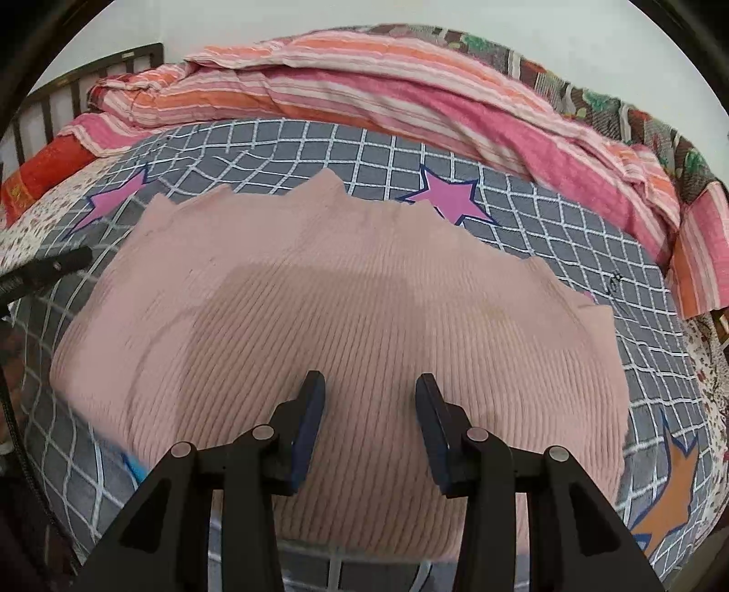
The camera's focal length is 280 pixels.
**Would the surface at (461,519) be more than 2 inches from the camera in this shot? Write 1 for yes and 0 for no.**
1

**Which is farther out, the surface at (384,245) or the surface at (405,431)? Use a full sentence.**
In terms of distance to the camera, between the surface at (384,245) and the surface at (405,431) the larger belongs to the surface at (384,245).

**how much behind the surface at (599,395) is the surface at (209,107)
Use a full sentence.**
Seen from the camera, the surface at (209,107) lies further off than the surface at (599,395) by about 10.8 inches.

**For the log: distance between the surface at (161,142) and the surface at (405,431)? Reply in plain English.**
Straight-line distance, the surface at (161,142) to the surface at (405,431): 21.4 inches.

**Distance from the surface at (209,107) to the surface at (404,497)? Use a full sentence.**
In the real scene, the surface at (404,497) and the surface at (209,107) are separated by 25.7 inches, point to point.

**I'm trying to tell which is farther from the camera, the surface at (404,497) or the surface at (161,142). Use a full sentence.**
Of the surface at (404,497) and the surface at (161,142), the camera is farther from the surface at (161,142).

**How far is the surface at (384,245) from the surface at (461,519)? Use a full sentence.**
The distance from the surface at (384,245) to the surface at (461,519) is 7.0 inches.

